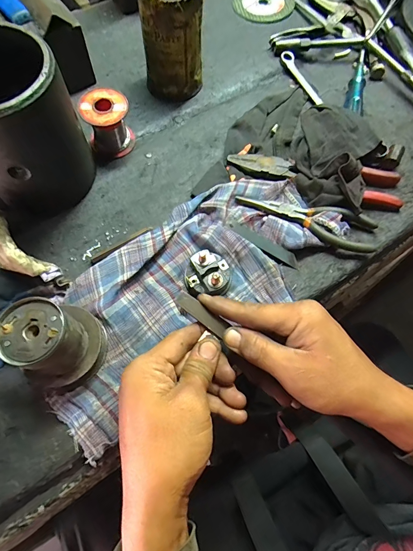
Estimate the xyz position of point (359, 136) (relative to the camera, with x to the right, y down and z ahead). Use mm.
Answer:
(177, -160, 368)

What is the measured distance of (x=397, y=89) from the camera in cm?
44.9

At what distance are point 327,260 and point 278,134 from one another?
0.18 meters

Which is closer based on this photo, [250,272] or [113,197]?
[250,272]

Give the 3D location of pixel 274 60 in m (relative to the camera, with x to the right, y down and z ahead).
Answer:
(0.102, -0.322, 0.477)

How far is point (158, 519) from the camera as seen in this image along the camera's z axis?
7.79 inches

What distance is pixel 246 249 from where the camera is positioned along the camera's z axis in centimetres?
33.6

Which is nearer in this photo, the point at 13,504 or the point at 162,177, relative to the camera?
the point at 13,504

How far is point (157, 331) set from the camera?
0.30m

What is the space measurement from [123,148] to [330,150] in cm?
24.6

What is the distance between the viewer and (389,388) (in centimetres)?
23.8

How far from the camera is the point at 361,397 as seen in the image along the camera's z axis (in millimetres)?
229

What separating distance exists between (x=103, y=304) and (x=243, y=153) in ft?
0.79

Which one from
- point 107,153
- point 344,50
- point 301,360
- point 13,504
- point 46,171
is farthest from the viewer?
point 344,50

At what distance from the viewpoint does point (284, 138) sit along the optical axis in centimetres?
40.7

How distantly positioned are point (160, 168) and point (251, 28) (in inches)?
12.74

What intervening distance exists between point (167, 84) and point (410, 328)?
4.584 ft

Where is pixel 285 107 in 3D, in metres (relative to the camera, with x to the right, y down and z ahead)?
(0.108, -0.230, 0.437)

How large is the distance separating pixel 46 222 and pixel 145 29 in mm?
247

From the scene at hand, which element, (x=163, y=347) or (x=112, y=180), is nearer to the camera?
(x=163, y=347)

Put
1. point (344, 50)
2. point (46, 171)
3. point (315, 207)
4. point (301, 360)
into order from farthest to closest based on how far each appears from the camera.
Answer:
point (344, 50), point (315, 207), point (46, 171), point (301, 360)

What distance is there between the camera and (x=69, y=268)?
33.9cm

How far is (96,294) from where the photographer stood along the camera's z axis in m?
0.32
